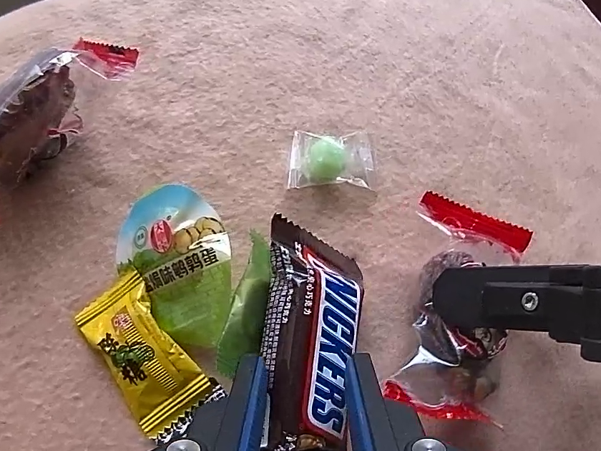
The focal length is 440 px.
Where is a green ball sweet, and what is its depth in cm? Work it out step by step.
Pixel: (328, 153)
Edges: (325, 137), (325, 182)
Span in the image = 182 - 137 = 45 px
Real span: about 1.7 cm
Depth = focal length * real span / span in the image = 440 * 1.7 / 45 = 16.6 cm
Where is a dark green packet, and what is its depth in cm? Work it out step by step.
Pixel: (240, 338)
Edges: (229, 376), (268, 244)
Span in the image = sqrt((268 - 229)^2 + (376 - 244)^2) = 138 px
Real span: about 4.2 cm
Depth = focal length * real span / span in the image = 440 * 4.2 / 138 = 13.4 cm
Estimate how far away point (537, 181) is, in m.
0.20
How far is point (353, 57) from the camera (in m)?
0.20
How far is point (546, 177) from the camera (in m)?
0.20
